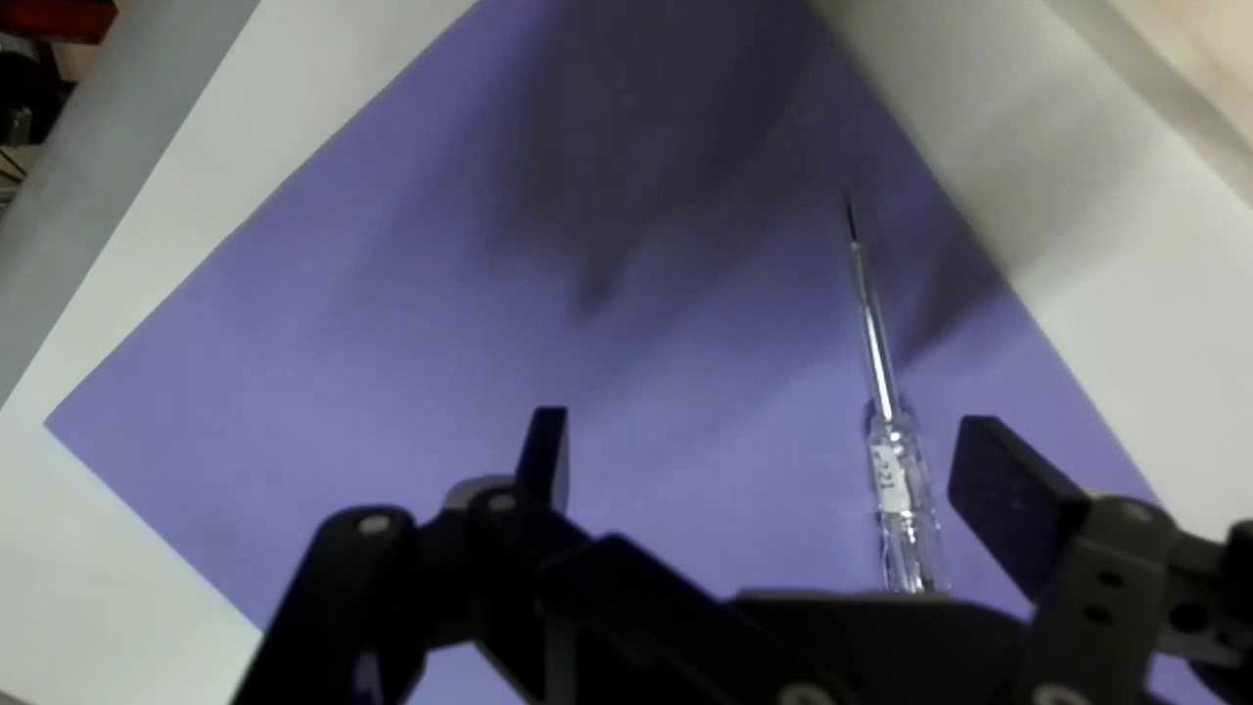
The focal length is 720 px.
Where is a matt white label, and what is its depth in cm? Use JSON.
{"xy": [889, 471], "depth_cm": 20.7}
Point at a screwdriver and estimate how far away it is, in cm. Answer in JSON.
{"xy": [915, 574], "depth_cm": 21.9}
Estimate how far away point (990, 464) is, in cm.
14.4
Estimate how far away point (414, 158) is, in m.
0.195
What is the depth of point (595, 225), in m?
0.197
